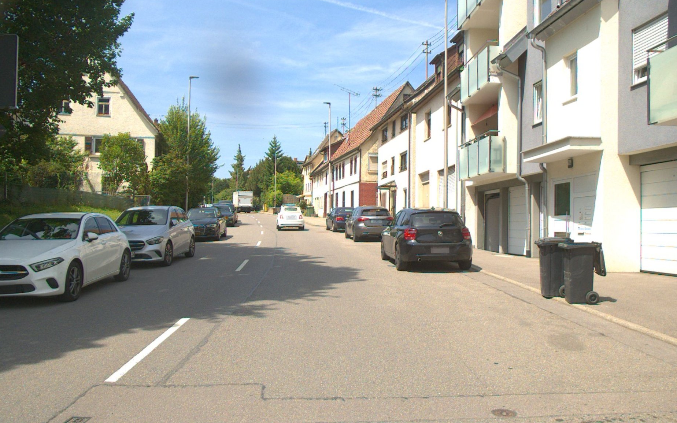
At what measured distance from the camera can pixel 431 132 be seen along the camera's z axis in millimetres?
29176

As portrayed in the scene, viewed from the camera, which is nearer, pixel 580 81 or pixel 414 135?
pixel 580 81

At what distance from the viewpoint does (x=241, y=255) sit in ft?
61.9

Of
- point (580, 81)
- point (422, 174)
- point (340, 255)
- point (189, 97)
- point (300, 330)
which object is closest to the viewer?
point (300, 330)

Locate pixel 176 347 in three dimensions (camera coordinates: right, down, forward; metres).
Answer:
(-1.79, 1.43, 6.54)

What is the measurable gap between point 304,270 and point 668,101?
327 inches

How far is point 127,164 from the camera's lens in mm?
34321

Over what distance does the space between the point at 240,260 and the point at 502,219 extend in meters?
9.49

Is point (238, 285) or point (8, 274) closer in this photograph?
point (8, 274)

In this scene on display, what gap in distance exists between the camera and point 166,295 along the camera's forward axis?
416 inches

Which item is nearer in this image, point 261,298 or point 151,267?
point 261,298

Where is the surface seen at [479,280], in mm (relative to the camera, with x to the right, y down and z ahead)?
(2873, 1339, 12042)

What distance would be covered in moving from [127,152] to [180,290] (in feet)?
77.1

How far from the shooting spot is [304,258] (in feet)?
57.1

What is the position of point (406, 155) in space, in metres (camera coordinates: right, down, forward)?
(4.09, -3.20, 35.56)

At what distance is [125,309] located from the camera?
8.99 metres

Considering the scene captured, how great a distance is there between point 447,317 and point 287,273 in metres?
6.30

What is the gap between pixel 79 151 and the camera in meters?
39.1

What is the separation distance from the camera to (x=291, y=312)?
28.6ft

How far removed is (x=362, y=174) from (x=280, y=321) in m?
36.1

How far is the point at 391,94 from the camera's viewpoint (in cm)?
4802

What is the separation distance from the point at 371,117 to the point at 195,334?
1757 inches

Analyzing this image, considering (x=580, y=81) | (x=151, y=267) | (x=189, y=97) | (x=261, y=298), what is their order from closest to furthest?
(x=261, y=298)
(x=580, y=81)
(x=151, y=267)
(x=189, y=97)
